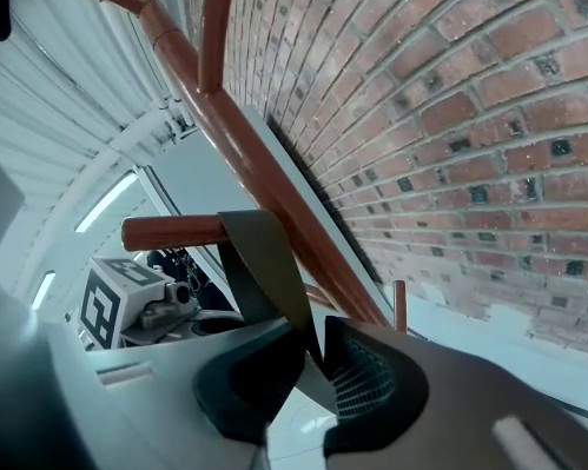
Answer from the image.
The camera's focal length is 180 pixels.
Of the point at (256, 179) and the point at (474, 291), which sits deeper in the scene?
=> The point at (474, 291).
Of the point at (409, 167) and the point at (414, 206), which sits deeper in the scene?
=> The point at (414, 206).
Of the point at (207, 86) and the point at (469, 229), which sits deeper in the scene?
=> The point at (469, 229).
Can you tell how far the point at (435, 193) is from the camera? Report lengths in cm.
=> 33 centimeters.
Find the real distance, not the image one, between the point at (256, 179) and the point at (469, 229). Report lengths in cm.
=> 47 centimeters.
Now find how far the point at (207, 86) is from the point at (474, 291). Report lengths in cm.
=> 73 centimeters.
